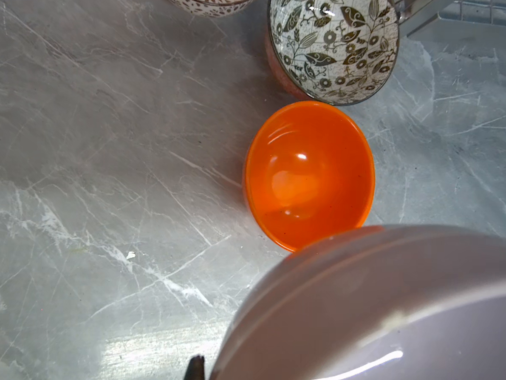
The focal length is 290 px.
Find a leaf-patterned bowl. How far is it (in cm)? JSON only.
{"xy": [333, 36], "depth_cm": 27.1}
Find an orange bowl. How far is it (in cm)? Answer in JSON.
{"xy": [308, 164], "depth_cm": 25.7}
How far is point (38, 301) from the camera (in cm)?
23.2
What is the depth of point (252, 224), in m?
0.271
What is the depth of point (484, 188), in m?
0.335
